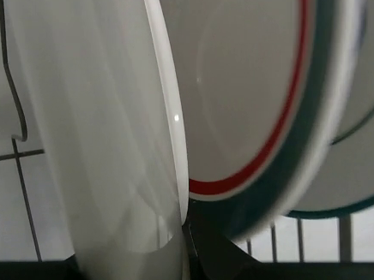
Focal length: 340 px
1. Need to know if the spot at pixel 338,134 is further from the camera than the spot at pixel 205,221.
Yep.
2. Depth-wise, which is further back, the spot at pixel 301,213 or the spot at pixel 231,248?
The spot at pixel 301,213 is the farther one.
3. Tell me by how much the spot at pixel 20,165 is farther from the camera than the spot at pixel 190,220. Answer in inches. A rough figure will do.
I'd say 5 inches.
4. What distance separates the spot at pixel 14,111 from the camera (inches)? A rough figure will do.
The camera is 9 inches from the spot at pixel 14,111.
